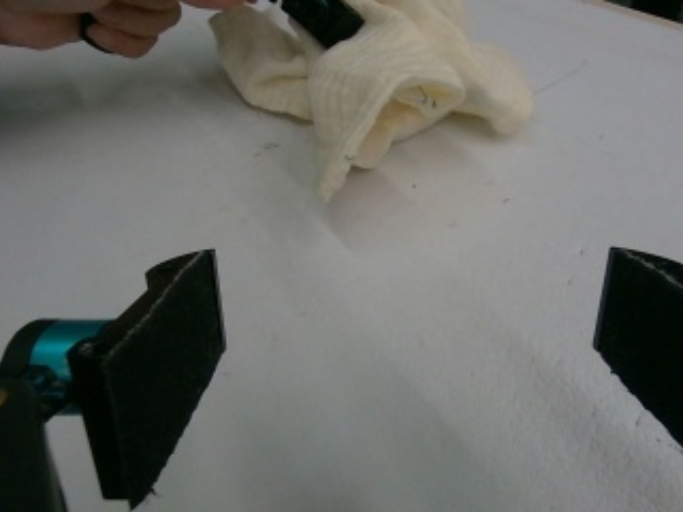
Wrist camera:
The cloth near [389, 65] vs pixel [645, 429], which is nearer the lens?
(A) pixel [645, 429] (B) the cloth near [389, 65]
A
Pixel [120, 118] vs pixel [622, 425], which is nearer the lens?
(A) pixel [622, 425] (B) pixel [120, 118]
A
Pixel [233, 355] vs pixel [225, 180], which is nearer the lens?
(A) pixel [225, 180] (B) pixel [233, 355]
B
